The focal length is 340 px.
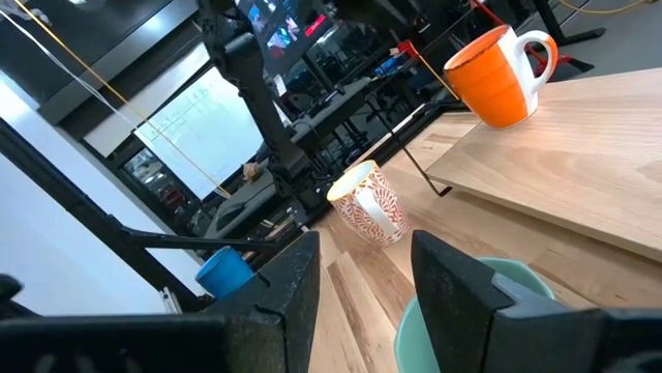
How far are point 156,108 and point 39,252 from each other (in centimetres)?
155.8

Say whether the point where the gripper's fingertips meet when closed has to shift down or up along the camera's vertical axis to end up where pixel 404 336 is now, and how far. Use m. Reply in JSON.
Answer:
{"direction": "down", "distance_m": 0.067}

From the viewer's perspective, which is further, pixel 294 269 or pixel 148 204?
pixel 148 204

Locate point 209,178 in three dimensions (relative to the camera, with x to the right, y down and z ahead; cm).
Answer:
(-133.3, -9.8, 345.6)

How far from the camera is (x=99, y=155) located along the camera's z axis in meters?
3.265

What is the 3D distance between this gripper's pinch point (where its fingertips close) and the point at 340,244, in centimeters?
48.8

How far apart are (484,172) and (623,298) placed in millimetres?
181

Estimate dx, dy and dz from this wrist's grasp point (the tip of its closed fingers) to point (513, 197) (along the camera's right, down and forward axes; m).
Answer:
(0.153, -0.010, 0.205)

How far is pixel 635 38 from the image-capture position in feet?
7.167

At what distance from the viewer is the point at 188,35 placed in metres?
3.233

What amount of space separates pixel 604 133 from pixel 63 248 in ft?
11.335

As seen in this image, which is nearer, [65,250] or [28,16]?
[65,250]

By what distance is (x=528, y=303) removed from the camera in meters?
0.062

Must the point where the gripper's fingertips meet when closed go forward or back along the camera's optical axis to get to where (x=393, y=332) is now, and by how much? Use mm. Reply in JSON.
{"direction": "forward", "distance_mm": 236}

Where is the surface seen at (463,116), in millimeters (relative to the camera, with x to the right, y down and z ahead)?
(253, -145, 680)

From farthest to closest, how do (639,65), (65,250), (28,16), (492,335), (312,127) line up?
(28,16)
(65,250)
(639,65)
(312,127)
(492,335)

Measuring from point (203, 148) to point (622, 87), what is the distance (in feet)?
11.421

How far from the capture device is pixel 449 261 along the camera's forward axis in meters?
0.081

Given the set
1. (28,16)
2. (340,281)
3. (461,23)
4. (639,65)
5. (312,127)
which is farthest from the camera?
(28,16)

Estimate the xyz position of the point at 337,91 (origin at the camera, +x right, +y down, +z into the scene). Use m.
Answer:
(-0.004, -0.333, 1.163)

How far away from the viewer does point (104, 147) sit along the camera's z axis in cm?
325.7

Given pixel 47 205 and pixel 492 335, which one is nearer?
pixel 492 335

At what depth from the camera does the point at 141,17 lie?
3.137 meters

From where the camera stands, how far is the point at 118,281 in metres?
2.829

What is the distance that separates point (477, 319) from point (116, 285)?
344.7cm

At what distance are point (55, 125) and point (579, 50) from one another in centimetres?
462.5

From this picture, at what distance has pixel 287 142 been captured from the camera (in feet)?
2.259
